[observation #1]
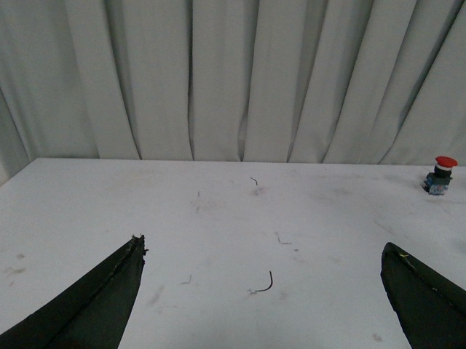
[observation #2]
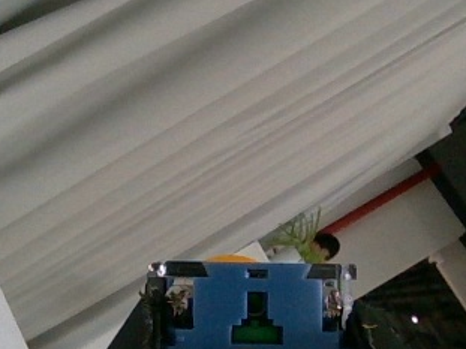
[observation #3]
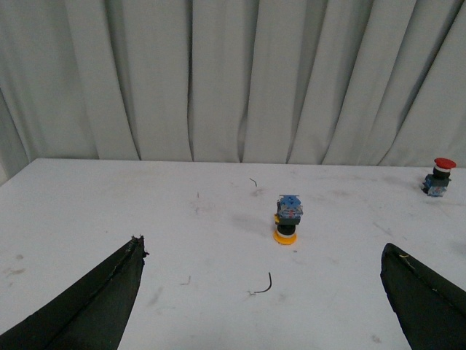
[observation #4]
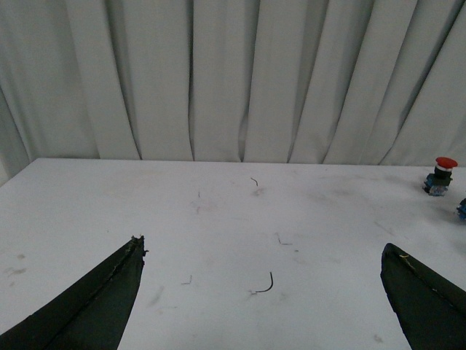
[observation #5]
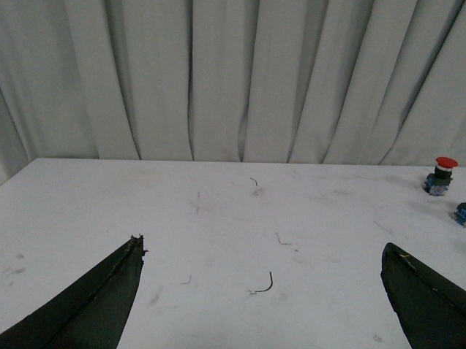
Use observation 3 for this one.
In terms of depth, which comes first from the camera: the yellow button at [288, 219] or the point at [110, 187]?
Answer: The yellow button at [288, 219]
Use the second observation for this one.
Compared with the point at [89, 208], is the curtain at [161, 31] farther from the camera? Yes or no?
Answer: No
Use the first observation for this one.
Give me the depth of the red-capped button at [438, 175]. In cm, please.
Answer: 59.4 centimetres
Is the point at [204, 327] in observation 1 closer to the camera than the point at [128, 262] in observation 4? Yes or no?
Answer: No
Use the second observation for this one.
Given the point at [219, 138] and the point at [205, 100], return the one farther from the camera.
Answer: The point at [219, 138]
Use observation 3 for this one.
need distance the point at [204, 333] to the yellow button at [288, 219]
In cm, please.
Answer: 19.9 centimetres
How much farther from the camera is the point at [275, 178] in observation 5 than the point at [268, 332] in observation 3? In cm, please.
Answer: 30.9 centimetres
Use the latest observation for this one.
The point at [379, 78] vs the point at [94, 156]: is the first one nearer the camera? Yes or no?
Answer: Yes
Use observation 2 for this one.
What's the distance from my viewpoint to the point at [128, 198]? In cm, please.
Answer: 127.5 centimetres
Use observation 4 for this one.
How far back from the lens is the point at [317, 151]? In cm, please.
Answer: 68.9 centimetres
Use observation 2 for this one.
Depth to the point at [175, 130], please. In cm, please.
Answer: 110.5 centimetres
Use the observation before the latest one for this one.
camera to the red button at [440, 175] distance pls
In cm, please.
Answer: 59.2 centimetres
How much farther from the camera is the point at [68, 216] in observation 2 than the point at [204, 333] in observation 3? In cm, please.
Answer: 86.2 centimetres
